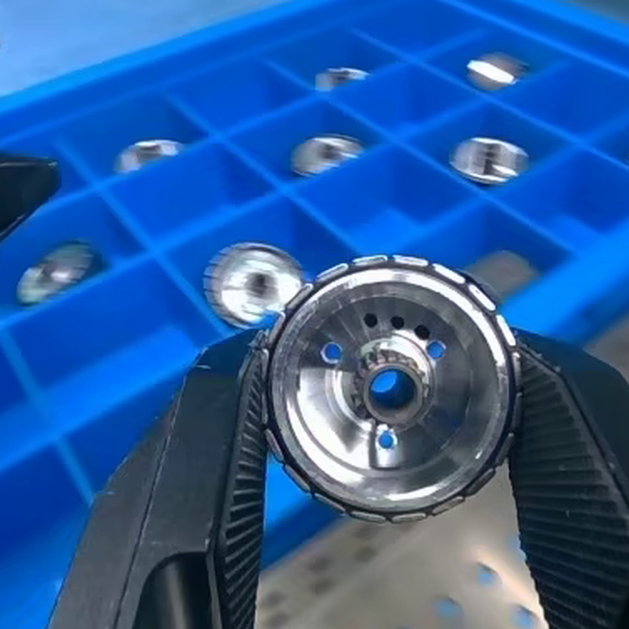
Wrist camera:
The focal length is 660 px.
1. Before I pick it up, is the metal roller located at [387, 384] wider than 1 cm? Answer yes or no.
yes
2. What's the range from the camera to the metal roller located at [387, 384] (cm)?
9 cm
